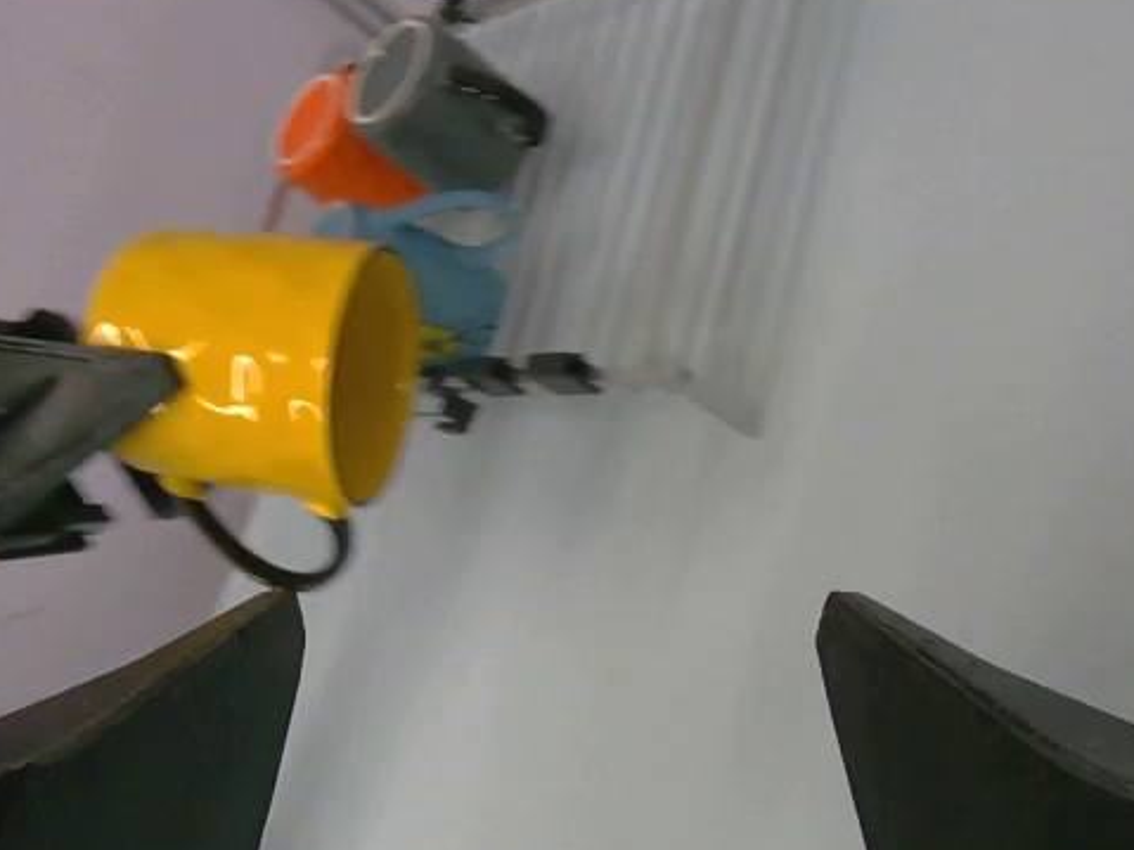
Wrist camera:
Prompt: Judging by the image, how wide do you think the dark grey mug at (427,100) is? Answer in a sentence.
Response: The breadth of the dark grey mug at (427,100) is about 7.9 cm.

Prompt: What's the length of the vector from the dark grey mug at (427,100) to the light blue cup at (458,285)? Answer in a sentence.
Response: The distance separating the dark grey mug at (427,100) and the light blue cup at (458,285) is roughly 11.1 cm.

Prompt: length the dark grey mug at (427,100) please
Answer in a sentence.
Response: Tip to tip, the dark grey mug at (427,100) measures about 11.7 cm.

Prompt: please estimate depth for the light blue cup at (458,285)
Answer in a sentence.
Response: Along the camera's viewing axis, the light blue cup at (458,285) is 53.5 cm out.

